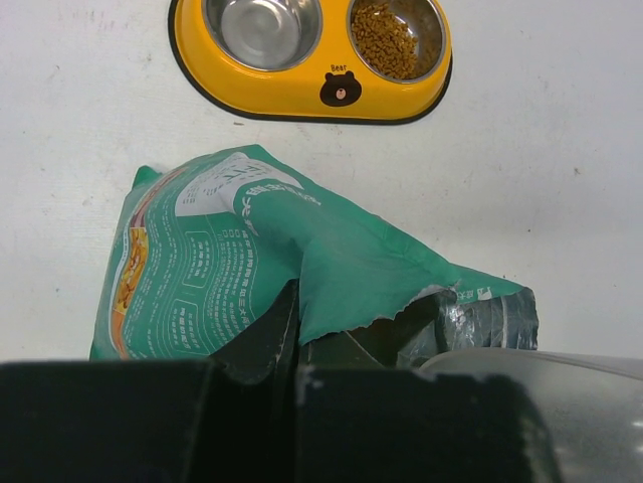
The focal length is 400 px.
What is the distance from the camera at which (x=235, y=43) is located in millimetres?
475

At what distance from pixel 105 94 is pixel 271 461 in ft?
1.60

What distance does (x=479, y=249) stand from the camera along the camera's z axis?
1.844ft

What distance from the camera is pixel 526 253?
0.58 m

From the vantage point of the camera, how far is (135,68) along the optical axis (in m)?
0.45

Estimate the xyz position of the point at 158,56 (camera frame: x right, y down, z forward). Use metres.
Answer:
(-0.189, -0.222, 0.460)

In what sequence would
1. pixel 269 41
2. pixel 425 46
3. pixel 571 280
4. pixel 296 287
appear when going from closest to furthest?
pixel 296 287, pixel 269 41, pixel 425 46, pixel 571 280

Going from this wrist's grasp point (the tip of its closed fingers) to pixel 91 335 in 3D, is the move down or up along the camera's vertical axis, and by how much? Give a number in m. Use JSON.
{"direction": "down", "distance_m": 0.080}

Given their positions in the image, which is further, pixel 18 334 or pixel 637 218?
pixel 637 218

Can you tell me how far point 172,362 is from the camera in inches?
1.35

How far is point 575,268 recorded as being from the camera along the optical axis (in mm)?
606

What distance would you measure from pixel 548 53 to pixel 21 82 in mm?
723

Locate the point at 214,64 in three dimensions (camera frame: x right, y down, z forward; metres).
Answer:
(-0.119, -0.205, 0.446)

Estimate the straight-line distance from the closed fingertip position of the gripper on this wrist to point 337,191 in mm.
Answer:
371

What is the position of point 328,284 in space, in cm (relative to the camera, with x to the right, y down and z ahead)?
(0.3, 1.1, 11.7)

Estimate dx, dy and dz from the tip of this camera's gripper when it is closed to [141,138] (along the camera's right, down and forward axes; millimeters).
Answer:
(-199, -140, 301)

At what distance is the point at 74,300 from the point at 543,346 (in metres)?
0.62

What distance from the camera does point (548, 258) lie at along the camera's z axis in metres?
0.59

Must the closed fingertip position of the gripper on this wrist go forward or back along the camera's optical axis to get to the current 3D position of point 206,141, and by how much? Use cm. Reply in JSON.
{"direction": "forward", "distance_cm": 32.0}

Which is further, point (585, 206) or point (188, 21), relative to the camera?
point (585, 206)

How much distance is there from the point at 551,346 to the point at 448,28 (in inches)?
18.75

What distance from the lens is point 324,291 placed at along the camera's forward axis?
4.49 inches

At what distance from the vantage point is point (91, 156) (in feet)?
1.43

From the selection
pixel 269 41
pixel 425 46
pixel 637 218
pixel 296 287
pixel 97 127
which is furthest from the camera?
pixel 637 218

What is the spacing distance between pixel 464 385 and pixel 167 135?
19.15 inches

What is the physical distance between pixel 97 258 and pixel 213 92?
0.761 feet

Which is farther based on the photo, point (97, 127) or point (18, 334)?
point (97, 127)
